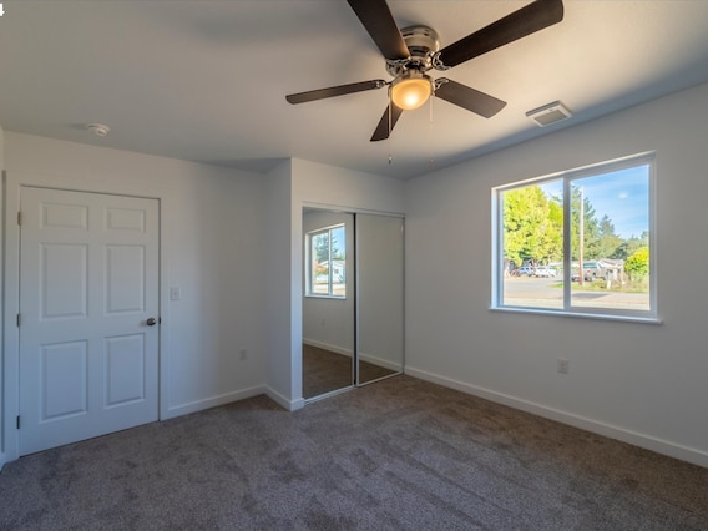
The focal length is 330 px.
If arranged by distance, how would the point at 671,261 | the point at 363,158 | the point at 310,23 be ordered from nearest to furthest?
the point at 310,23
the point at 671,261
the point at 363,158

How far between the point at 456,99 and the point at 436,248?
2212 mm

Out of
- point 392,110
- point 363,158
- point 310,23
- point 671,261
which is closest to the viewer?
point 310,23

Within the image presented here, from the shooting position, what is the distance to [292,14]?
1449mm

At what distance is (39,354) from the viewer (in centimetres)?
254

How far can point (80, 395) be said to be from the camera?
268cm

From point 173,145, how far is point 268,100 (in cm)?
120

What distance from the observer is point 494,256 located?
3.40 m

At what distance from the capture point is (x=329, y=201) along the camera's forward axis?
3.50 m

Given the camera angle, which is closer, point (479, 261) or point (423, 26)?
point (423, 26)

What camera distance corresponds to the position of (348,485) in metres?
2.08

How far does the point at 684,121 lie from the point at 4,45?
397 cm

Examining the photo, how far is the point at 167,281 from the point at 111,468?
59.5 inches

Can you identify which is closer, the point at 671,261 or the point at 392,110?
the point at 392,110

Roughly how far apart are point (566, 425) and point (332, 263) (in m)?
2.78

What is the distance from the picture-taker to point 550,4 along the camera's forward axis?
114 centimetres

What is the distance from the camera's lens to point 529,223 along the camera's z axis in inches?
128

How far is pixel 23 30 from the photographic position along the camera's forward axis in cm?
148

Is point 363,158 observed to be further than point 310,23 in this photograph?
Yes

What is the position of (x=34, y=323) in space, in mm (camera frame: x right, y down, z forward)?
(-2479, 448, 2523)

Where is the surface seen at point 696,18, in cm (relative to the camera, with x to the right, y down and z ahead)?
(158, -115, 158)

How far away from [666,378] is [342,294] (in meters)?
2.89

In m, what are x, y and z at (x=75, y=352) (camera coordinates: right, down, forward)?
(-2.29, 0.71, 2.68)
